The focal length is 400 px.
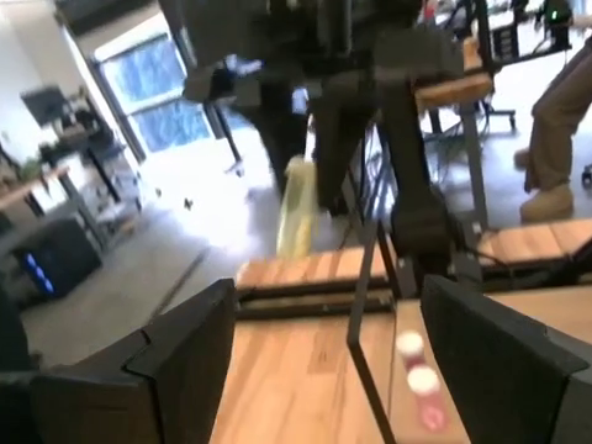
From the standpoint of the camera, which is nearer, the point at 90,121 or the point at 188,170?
the point at 90,121

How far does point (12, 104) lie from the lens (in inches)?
146.07

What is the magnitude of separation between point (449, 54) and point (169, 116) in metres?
4.965

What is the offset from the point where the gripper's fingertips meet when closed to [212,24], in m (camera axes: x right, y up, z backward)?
(-0.050, 0.119, -0.090)

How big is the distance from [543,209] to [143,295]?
2433mm

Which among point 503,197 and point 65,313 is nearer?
point 503,197

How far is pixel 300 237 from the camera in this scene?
0.836 ft

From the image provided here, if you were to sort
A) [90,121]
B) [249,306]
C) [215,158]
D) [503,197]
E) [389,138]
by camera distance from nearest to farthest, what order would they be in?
[389,138]
[249,306]
[503,197]
[90,121]
[215,158]

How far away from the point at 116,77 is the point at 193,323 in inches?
207.46

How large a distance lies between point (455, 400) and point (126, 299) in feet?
9.534

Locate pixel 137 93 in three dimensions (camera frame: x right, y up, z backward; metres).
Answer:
(-1.873, 1.520, -4.683)

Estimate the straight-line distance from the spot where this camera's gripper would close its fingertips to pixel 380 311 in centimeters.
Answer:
51.6

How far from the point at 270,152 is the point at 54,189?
3.936m

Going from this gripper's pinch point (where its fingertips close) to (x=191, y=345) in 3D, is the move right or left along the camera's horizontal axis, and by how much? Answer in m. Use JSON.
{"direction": "left", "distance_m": 0.028}

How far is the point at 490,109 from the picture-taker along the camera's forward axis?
3.023m

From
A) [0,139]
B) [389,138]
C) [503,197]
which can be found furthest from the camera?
[0,139]

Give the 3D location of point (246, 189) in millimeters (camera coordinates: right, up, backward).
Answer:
(-481, 312, -3833)

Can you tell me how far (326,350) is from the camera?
0.565 meters

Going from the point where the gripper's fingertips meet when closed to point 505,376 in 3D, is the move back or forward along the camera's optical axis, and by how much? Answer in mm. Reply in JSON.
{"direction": "back", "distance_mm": 39}

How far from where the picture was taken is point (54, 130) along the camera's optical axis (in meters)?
3.748

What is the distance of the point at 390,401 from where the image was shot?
0.413 metres

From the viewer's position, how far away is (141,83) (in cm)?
462.6

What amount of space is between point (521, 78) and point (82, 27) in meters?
4.529

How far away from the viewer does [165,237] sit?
11.246ft

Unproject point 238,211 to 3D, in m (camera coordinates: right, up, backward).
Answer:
(-0.489, 0.088, -3.395)

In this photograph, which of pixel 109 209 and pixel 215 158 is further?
pixel 215 158

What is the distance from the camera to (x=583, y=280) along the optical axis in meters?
0.474
